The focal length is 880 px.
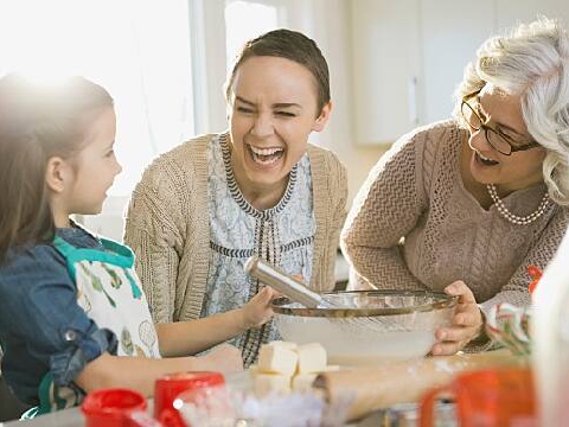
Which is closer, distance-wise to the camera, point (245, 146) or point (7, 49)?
point (245, 146)

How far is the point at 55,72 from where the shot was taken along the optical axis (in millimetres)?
1321

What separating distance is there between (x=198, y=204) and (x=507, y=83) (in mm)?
620

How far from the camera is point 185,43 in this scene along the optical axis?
3.56 m

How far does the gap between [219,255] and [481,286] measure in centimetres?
56

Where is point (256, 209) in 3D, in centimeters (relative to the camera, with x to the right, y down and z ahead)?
(-5, -1, 172)

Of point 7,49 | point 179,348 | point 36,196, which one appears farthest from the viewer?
point 7,49

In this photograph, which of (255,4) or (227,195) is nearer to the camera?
(227,195)

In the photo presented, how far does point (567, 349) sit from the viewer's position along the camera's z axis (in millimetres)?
563

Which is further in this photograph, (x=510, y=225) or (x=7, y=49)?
(x=7, y=49)

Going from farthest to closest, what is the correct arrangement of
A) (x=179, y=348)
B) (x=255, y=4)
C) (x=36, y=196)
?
1. (x=255, y=4)
2. (x=179, y=348)
3. (x=36, y=196)

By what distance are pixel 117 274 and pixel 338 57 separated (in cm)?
282

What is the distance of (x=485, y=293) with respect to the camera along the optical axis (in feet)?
6.05

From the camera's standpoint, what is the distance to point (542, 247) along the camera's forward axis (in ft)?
5.72

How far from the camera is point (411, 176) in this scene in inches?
74.0

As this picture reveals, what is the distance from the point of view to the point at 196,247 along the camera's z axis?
64.9 inches

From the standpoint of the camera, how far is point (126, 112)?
333 centimetres

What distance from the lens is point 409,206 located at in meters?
1.90

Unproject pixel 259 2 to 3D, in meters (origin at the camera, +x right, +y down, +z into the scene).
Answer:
(-0.11, -0.91, 3.81)

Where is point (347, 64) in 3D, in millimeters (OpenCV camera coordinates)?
(290, -680, 4040)

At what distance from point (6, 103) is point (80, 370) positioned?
388 millimetres

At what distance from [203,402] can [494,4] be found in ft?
9.92

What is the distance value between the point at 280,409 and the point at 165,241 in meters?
0.91
